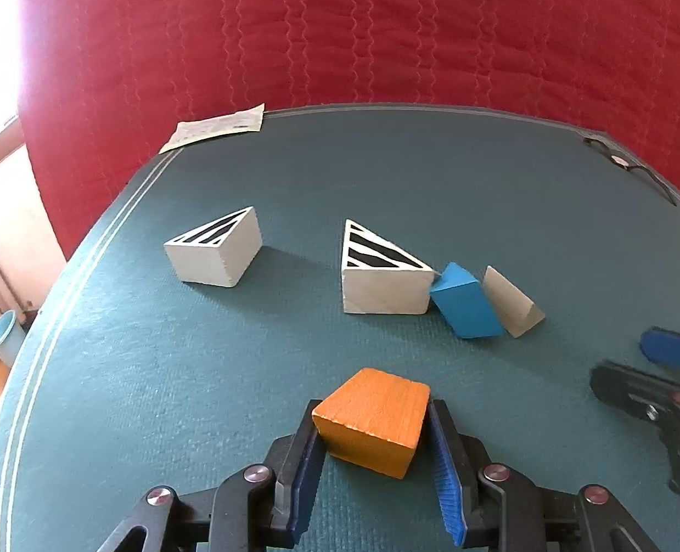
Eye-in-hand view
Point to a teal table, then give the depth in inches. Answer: [269, 352], 6.2 inches
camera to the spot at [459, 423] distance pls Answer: That's 4.8 inches.
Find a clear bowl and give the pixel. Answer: This image doesn't seem to have a clear bowl in it.
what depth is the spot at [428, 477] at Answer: Looks like 4.2 inches.
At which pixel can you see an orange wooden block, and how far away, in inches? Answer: [376, 418], 3.5 inches
